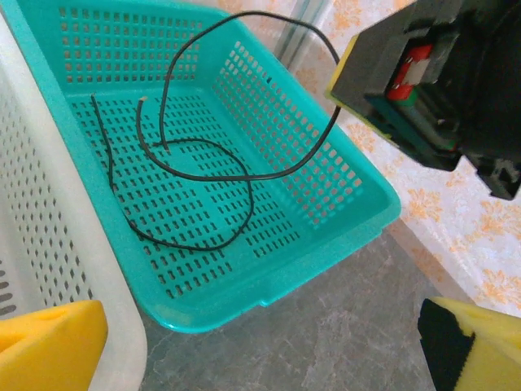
For a robot that picked up the white basket seen at (59, 261), which way would it carry it to reach the teal basket seen at (234, 97), left or right in the frame?
Right

The teal basket seen at (234, 97) is the goal; which way does the white basket seen at (59, 261) move relative to the camera: farther or closer?
Farther

In the image, should the teal basket seen at (234, 97) move up or down to reach the white basket seen at (59, 261)?
Down

